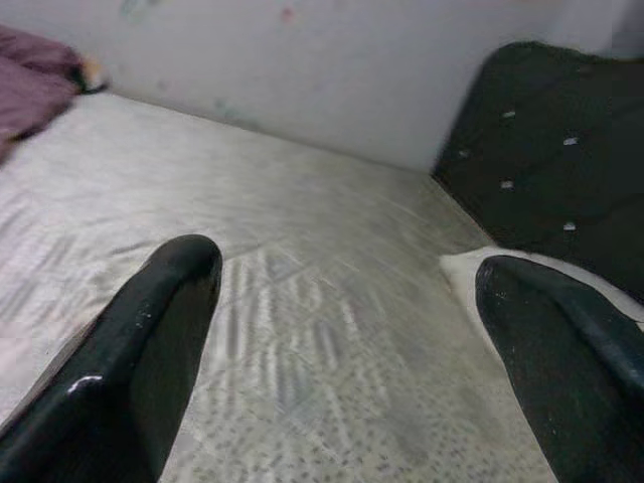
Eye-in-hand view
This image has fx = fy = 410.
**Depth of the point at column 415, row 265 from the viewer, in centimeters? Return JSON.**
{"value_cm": 96.1}

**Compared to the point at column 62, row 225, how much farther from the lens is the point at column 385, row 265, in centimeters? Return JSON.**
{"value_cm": 23.8}

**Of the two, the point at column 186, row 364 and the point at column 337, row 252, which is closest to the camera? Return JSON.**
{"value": "point at column 186, row 364"}

